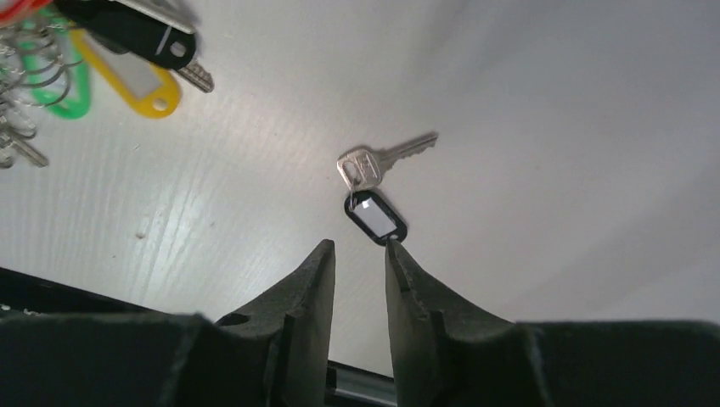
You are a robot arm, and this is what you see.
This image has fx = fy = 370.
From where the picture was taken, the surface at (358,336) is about 296 millimeters away.
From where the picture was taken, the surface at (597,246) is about 240 millimeters away.
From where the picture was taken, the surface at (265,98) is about 170 millimeters away.
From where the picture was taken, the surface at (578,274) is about 258 millimeters away.
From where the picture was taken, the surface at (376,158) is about 192 millimeters away.
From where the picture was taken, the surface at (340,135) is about 183 millimeters away.
